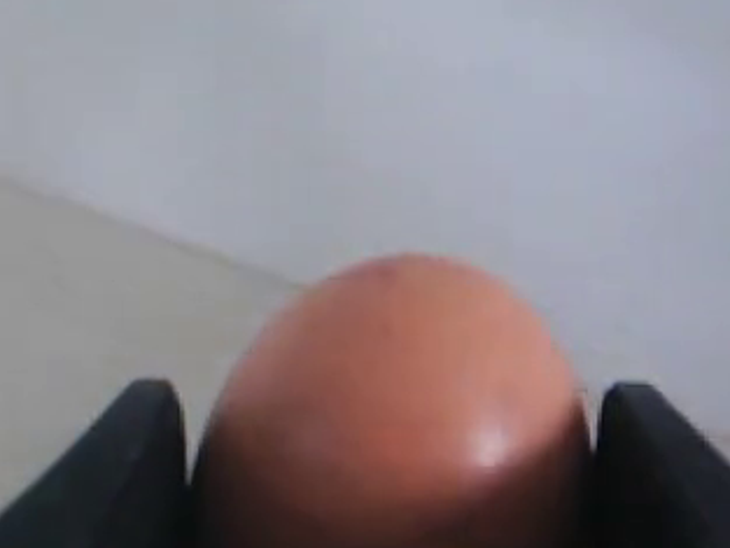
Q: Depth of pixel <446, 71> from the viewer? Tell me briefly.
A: Around 22.7 in.
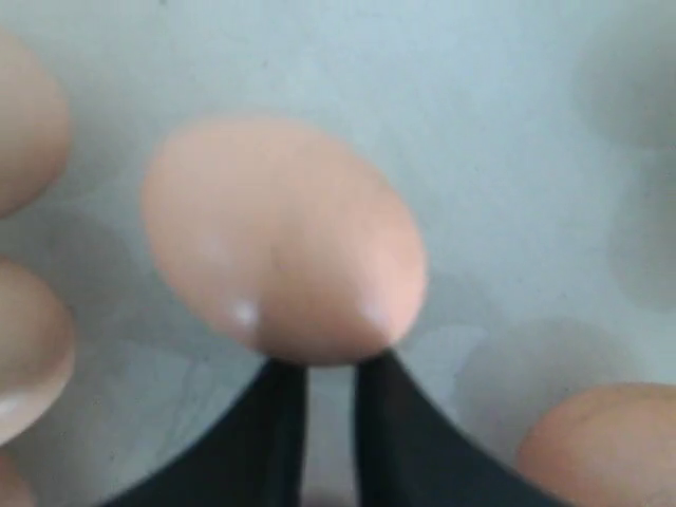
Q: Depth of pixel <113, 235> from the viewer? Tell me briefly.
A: Around 4.9 in.
